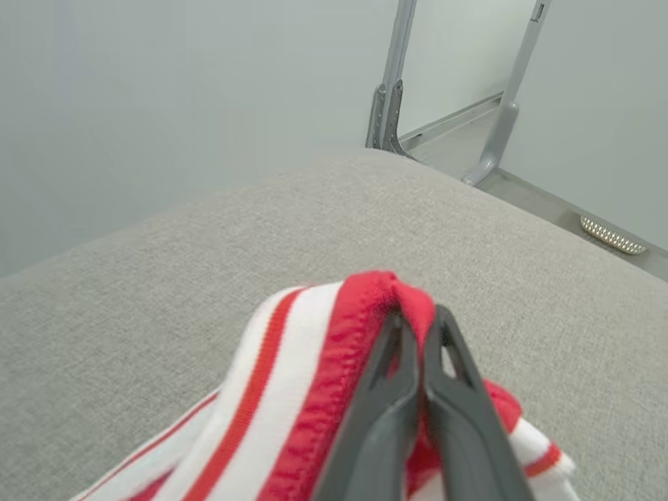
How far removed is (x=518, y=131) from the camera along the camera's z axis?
0.959 meters

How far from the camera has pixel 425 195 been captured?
41.2 centimetres

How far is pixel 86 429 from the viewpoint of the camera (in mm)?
193

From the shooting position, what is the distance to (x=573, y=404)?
0.239 m

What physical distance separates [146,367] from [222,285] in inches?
2.55

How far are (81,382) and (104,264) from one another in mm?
82

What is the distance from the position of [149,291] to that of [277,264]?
0.233 feet

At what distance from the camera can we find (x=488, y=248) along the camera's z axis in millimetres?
361

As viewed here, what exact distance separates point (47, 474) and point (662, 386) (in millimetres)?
332

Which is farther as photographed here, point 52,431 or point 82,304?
point 82,304

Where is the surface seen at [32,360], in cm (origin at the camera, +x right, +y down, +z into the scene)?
(-12.7, 4.7, 21.8)

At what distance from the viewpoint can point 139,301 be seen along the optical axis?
25.5cm

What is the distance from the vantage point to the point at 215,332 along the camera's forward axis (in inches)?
9.56

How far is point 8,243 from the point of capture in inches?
23.83

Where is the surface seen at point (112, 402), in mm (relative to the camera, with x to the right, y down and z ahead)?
(-90, 63, 204)

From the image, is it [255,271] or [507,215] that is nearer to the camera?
[255,271]

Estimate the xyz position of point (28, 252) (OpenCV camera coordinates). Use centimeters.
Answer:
(-36.4, 0.4, 63.1)

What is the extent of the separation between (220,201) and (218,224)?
1.09 inches

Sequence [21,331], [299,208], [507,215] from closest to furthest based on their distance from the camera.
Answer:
1. [21,331]
2. [299,208]
3. [507,215]

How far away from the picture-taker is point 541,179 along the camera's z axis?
0.974m

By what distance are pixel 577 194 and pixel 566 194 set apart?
26mm

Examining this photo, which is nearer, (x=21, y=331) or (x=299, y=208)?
(x=21, y=331)

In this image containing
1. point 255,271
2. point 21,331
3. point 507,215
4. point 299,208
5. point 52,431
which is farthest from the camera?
point 507,215
